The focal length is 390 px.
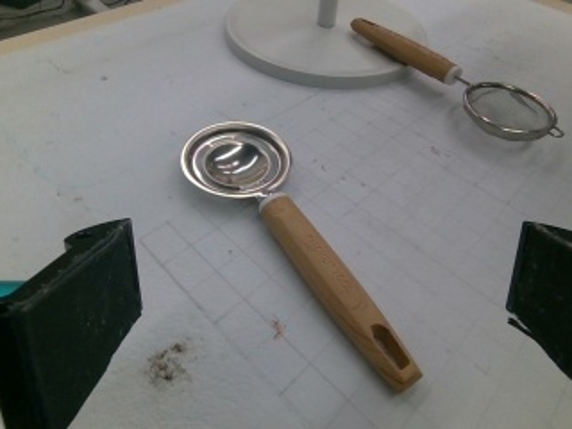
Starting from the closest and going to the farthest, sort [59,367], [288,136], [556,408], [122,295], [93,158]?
[59,367] → [122,295] → [556,408] → [93,158] → [288,136]

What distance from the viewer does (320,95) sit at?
1.103ft

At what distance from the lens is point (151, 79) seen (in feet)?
1.103

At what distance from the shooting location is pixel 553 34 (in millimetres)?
451

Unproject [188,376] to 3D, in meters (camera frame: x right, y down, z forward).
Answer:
(-0.045, 0.075, 0.180)

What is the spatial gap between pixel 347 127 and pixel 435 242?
11.8 centimetres

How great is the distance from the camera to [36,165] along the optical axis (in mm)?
262

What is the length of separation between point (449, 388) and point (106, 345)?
6.48 inches

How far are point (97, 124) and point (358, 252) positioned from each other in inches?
8.52

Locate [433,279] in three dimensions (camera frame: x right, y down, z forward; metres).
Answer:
(0.085, 0.037, 0.222)

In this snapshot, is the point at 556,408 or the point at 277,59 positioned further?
the point at 277,59

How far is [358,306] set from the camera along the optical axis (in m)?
0.190

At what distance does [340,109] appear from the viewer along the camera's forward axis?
32.4 centimetres

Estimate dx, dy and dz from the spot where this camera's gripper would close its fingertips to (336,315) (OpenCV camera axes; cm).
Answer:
(1.6, 4.3, 7.9)

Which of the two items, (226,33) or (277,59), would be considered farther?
(226,33)

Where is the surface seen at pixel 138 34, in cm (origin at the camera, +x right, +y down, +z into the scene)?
(-14.8, -18.0, 38.6)

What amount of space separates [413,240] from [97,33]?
0.363 meters

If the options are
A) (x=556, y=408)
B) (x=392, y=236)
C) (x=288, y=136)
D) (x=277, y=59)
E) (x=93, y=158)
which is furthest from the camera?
(x=277, y=59)

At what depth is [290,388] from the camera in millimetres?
179

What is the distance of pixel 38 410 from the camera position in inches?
2.32

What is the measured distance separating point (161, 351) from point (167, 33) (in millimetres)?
331

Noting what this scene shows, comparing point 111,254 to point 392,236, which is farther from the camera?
point 392,236

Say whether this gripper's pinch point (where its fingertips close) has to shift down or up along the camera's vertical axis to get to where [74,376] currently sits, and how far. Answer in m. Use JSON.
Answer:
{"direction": "down", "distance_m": 0.021}

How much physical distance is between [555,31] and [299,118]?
0.366 metres

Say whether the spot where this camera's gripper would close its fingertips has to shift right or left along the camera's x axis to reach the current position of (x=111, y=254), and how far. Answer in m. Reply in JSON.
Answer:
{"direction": "left", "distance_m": 0.046}

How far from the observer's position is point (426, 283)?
22.1 centimetres

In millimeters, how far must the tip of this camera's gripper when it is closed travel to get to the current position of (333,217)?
136
